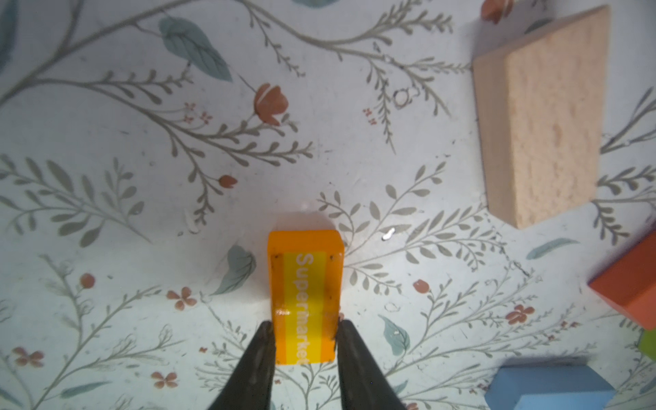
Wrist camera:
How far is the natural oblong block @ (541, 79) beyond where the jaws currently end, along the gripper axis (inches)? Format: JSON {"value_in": 0.5}
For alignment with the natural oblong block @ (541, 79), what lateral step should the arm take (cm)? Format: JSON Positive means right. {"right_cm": 6.9}
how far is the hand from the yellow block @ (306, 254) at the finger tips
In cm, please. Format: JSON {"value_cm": 3.6}
